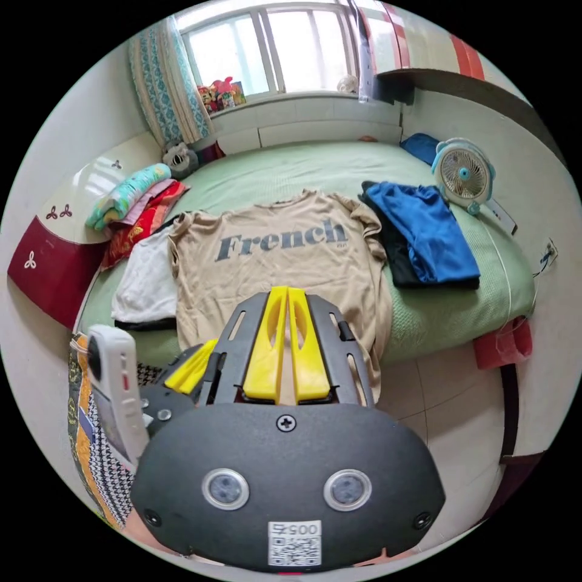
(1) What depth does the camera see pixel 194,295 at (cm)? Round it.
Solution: 39
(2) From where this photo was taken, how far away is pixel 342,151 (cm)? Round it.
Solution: 86
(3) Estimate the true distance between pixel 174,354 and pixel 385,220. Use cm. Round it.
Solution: 62
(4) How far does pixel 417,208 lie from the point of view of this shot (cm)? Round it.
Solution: 32
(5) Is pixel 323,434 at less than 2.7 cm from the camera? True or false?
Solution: False.
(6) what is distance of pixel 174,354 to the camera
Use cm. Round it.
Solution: 35
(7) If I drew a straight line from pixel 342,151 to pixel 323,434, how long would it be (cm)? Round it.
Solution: 132
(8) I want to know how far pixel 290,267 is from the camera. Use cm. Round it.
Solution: 40
